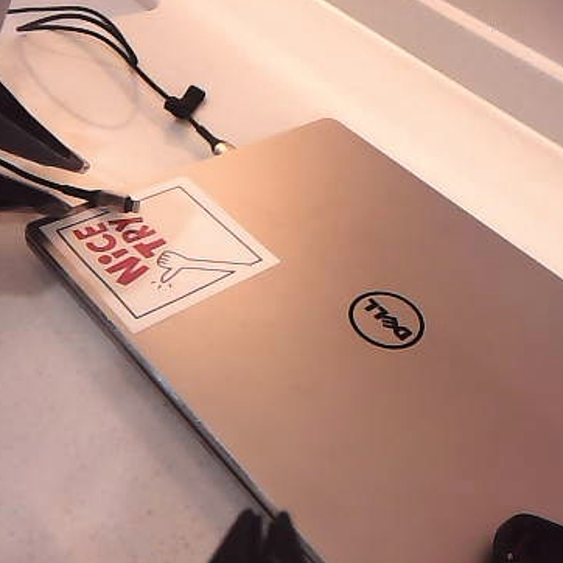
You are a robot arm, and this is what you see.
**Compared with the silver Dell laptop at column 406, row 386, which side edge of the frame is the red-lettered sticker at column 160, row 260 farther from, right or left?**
right

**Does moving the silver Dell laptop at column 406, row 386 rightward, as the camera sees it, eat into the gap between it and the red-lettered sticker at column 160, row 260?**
no

